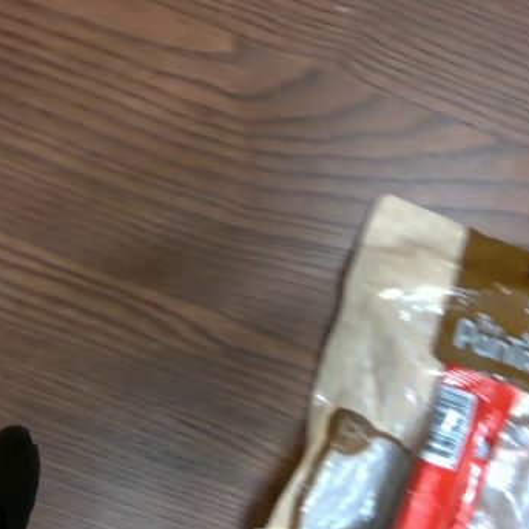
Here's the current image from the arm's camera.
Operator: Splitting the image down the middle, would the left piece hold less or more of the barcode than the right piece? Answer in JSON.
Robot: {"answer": "less"}
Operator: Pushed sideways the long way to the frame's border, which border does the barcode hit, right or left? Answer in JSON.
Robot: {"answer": "left"}
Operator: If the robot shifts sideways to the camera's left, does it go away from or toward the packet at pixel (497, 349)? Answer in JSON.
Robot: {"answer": "away from"}
